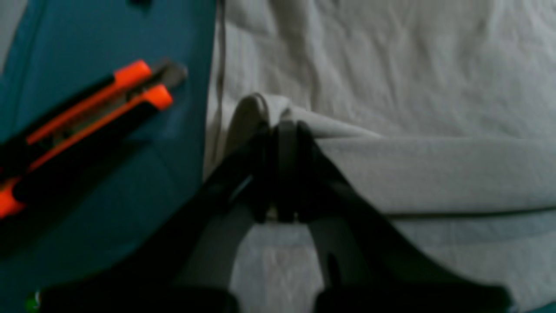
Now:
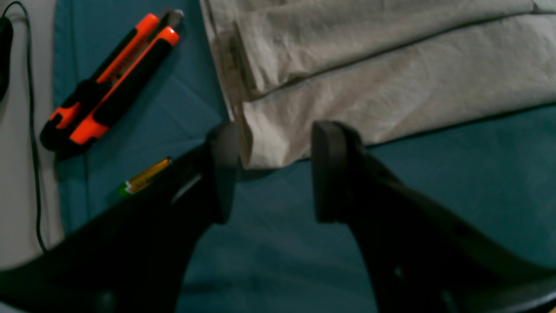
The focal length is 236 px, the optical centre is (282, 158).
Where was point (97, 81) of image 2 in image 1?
[29, 139]
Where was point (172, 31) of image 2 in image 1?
[164, 92]
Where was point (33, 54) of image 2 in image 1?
out of view
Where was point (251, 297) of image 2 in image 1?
out of view
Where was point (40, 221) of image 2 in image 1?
out of view
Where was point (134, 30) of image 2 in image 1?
[110, 78]
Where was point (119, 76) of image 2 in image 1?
[67, 136]
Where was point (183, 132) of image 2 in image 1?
[140, 234]
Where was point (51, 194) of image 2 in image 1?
out of view
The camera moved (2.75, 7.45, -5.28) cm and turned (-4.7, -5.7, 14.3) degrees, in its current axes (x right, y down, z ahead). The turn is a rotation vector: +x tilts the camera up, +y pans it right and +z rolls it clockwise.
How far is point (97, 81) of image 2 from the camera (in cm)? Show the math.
In image 1: (29, 139)
Lens distortion: small
With the camera's turn undone = (29, 139) rotated by (4.7, 5.7, -14.3) degrees = (75, 177)
Parallax in y = 177 - 81 = 96 px
Pixels from centre = 177 - 158 = 19 px
Depth = (focal length · move down - pixels from centre · move ahead) / parallax = (236 · 7.45 - 19 · (-5.28)) / 96 = (1758.2 - (-100.32)) / 96 = 1858.52 / 96 = 19.4 cm
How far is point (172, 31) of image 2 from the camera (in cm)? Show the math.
In image 1: (164, 92)
Lens distortion: small
With the camera's turn undone = (164, 92) rotated by (4.7, 5.7, -14.3) degrees = (175, 102)
Parallax in y = 102 - 31 = 71 px
Pixels from centre = 102 - 158 = -56 px
Depth = (focal length · move down - pixels from centre · move ahead) / parallax = (236 · 7.45 - (-56) · (-5.28)) / 71 = (1758.2 - 295.68) / 71 = 1462.52 / 71 = 20.6 cm
